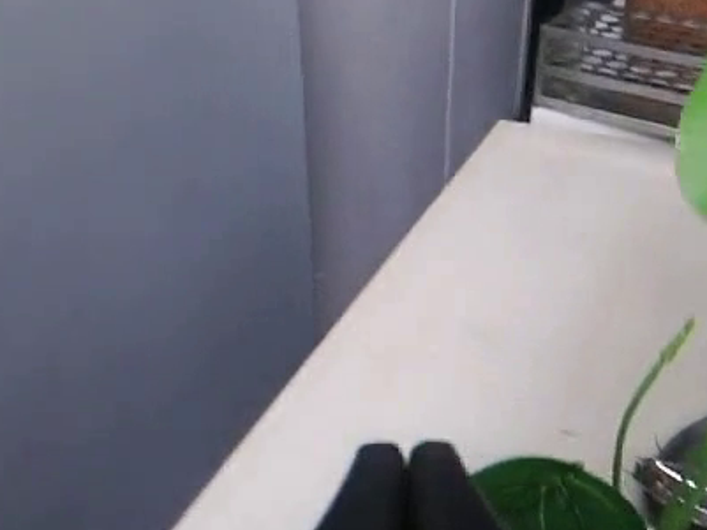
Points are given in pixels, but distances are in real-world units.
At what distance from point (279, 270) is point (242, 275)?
0.093 metres

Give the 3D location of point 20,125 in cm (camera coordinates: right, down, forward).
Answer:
(-26.0, -10.9, 70.1)

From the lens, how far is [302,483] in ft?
1.641

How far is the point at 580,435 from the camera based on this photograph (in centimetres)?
52.4

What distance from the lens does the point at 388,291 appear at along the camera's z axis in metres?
0.662

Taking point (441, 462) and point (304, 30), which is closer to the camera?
point (441, 462)

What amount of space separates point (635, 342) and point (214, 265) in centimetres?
53.9

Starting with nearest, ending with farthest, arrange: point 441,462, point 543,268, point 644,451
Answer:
point 441,462, point 644,451, point 543,268

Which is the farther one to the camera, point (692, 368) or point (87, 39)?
point (87, 39)

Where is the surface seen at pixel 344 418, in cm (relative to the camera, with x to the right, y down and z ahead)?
(-0.5, 9.6, 54.4)

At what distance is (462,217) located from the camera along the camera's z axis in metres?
0.754

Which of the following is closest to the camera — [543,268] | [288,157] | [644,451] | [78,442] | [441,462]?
[441,462]

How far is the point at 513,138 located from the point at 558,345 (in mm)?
347

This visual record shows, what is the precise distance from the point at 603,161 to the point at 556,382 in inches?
13.54

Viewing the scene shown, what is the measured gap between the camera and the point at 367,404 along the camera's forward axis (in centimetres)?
55.4

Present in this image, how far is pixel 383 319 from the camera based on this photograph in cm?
63.2

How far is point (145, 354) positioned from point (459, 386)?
0.449 metres

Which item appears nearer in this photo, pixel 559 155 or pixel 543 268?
pixel 543 268

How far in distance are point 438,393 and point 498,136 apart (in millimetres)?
406

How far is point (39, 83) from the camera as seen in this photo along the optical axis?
0.712m

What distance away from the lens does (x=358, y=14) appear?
1225mm

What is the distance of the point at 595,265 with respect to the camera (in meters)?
0.683

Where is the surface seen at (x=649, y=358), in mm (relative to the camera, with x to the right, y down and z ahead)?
(202, 64, 584)
